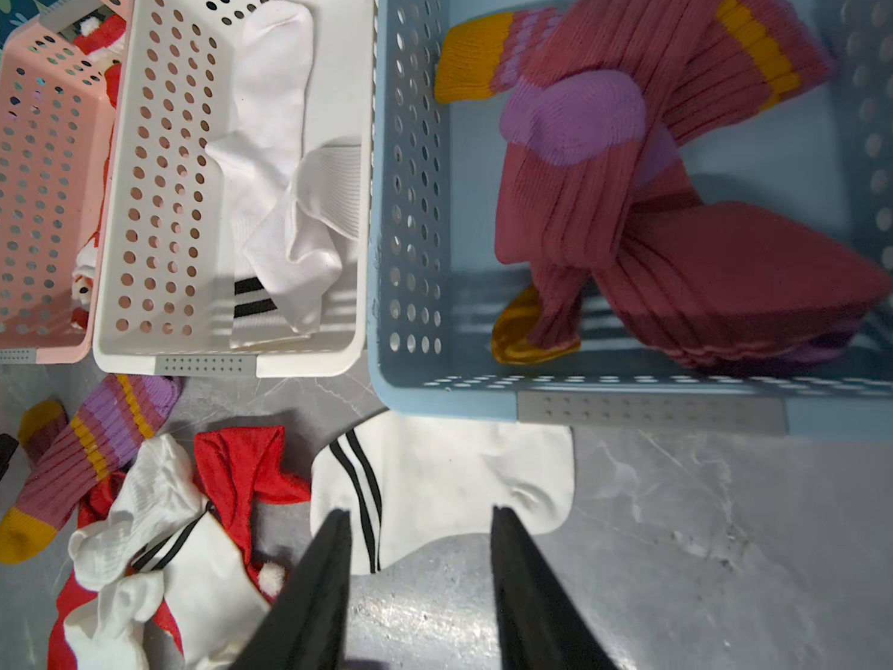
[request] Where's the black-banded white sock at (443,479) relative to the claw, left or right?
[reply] Right
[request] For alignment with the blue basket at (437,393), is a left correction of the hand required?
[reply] Nope
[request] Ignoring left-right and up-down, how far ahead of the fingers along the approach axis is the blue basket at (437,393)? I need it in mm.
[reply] 72 mm
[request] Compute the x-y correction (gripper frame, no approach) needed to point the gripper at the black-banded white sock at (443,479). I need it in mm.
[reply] Right: 19 mm, down: 111 mm
